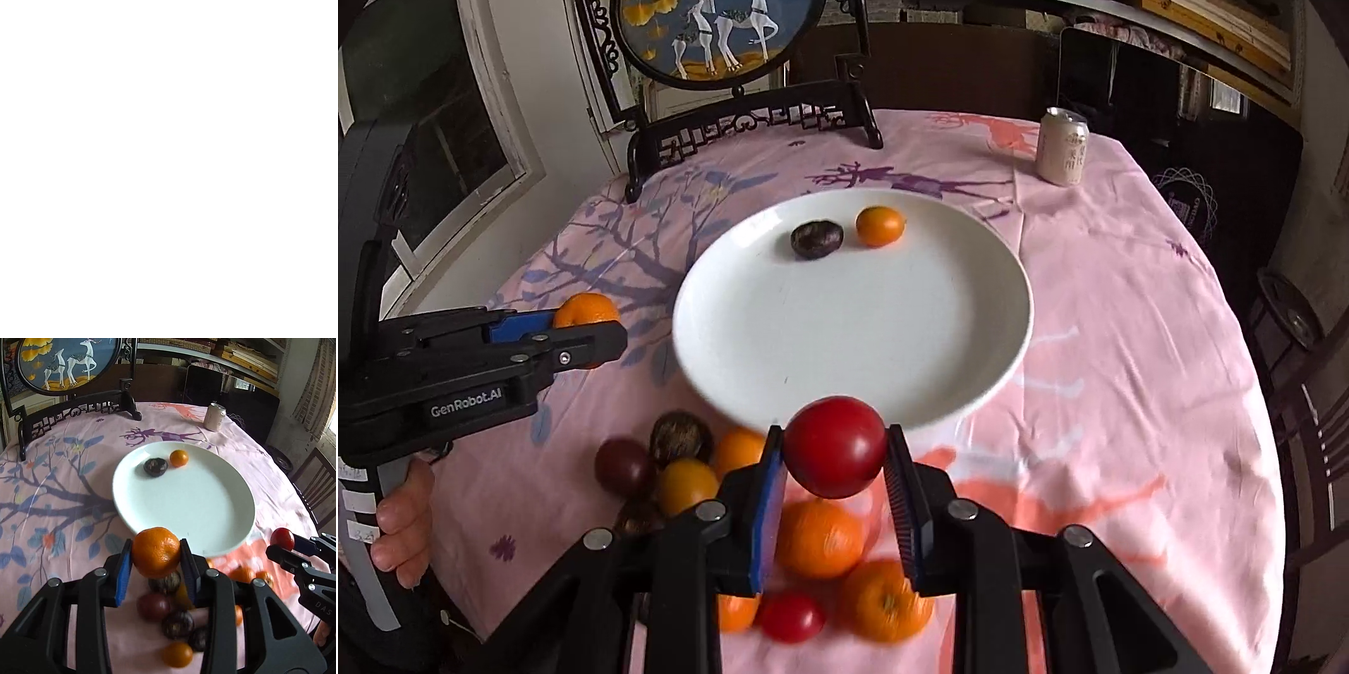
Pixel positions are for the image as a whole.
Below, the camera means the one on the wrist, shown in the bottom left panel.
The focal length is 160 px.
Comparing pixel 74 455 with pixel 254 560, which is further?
pixel 74 455

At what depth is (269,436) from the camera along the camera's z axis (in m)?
1.31

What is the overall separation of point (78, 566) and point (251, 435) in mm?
1606

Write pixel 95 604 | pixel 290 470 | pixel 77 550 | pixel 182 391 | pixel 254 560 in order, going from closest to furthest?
pixel 95 604 → pixel 77 550 → pixel 254 560 → pixel 182 391 → pixel 290 470

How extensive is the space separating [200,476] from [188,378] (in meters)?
0.99

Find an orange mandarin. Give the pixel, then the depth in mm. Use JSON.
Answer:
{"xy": [156, 552], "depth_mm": 103}

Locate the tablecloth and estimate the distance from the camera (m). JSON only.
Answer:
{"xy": [52, 503], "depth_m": 0.229}

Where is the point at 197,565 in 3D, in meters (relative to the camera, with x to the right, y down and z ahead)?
(0.018, 0.036, 0.091)

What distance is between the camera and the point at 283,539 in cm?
13.5

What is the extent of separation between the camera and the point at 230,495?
302 mm

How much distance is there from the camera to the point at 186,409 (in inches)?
22.66

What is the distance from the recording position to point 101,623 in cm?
4.7

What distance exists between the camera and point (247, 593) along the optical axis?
70 millimetres

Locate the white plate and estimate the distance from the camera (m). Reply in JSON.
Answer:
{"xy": [208, 503], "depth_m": 0.283}

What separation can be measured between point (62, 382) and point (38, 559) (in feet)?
1.42

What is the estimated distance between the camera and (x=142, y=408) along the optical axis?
51.0 centimetres

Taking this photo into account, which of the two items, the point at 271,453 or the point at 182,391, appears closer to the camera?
the point at 182,391

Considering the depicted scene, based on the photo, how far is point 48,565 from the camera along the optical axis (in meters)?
0.17

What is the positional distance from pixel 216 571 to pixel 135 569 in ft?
0.48

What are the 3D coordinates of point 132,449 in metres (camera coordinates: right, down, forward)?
(-0.080, -0.128, 0.338)
